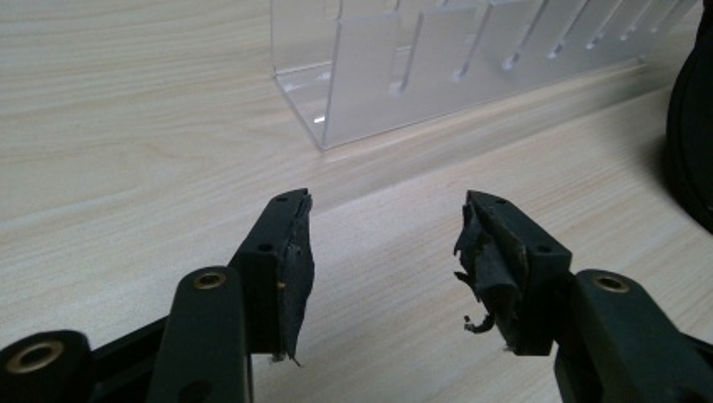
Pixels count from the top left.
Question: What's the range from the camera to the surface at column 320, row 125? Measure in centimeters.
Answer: About 19.9 cm

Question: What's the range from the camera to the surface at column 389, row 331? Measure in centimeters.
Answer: About 14.1 cm

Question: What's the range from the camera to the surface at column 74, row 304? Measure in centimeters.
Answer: About 12.9 cm

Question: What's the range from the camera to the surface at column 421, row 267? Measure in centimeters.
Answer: About 16.0 cm

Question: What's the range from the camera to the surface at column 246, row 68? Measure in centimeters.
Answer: About 22.0 cm

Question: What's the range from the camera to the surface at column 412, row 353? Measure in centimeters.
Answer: About 13.8 cm

